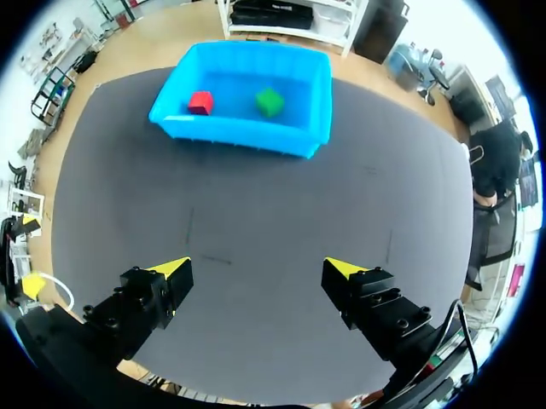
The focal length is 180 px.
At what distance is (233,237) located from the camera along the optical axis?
0.23 meters

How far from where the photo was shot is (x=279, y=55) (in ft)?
0.72

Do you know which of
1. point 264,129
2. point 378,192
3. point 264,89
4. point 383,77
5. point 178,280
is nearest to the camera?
point 178,280

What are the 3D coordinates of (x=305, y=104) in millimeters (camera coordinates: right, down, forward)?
(69, -153, 260)

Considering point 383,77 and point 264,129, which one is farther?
point 383,77

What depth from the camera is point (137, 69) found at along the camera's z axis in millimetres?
1169

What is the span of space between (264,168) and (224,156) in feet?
0.19

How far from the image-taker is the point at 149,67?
45.78 inches

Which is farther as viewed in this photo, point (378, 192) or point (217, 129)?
point (378, 192)

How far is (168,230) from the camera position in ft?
0.77

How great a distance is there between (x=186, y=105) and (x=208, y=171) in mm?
131

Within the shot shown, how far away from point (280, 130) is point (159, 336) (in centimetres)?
37.3

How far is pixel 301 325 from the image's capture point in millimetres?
210

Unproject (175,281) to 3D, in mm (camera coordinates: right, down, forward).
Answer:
(-44, 42, 77)

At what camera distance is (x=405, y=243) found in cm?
22.4

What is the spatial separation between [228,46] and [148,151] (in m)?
0.22

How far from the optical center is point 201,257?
0.23 meters

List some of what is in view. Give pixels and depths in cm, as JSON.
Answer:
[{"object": "blue box", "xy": [239, 137], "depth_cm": 22.5}, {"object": "red cube", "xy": [200, 102], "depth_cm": 22.8}]
